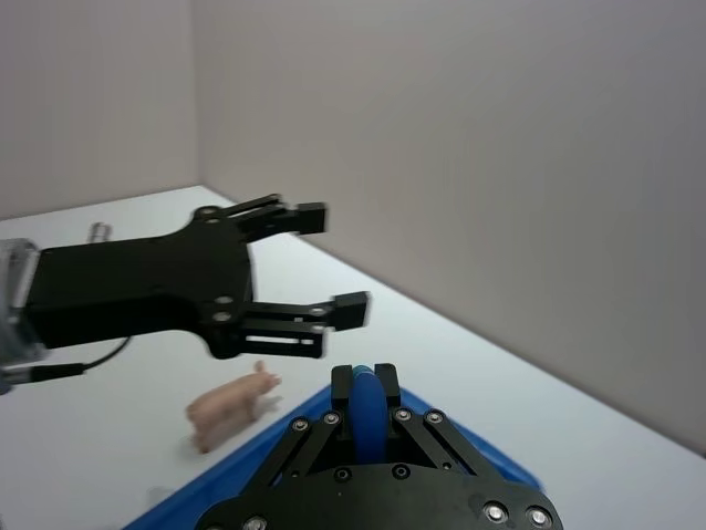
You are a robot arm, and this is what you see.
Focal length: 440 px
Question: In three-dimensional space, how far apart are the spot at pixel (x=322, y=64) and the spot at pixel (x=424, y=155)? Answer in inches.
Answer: 8.5

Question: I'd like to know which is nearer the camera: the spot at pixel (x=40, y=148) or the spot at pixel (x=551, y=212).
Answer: spot at pixel (x=551, y=212)

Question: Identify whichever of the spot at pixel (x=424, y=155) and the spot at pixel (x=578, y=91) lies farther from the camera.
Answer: spot at pixel (x=424, y=155)

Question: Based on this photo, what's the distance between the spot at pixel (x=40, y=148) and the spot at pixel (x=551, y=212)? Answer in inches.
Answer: 31.3

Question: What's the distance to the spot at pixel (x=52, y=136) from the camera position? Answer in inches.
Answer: 28.6

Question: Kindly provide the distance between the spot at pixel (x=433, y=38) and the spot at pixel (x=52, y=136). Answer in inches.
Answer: 25.3

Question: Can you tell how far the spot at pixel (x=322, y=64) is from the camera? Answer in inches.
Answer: 25.1

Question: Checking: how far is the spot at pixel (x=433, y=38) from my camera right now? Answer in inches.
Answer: 20.1

